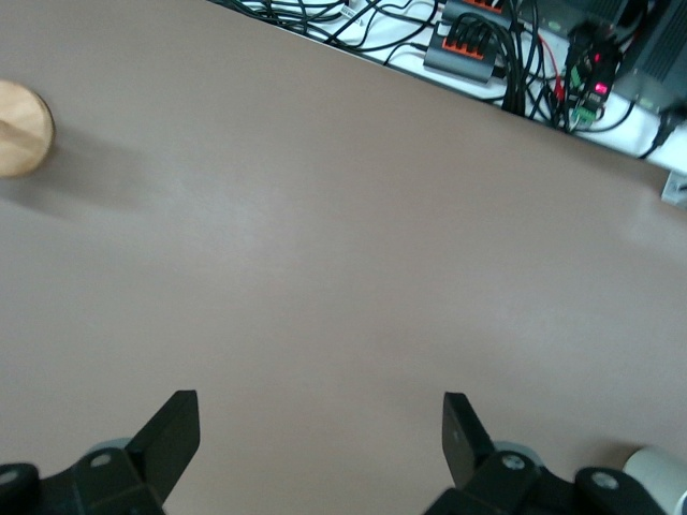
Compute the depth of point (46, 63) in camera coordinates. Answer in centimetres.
57.8 centimetres
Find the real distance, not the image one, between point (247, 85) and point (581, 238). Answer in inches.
20.0 inches
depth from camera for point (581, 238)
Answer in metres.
0.570 metres
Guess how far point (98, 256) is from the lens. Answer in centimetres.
56.9 centimetres
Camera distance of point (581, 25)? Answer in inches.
21.2 inches
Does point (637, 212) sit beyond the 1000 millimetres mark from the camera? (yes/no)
no
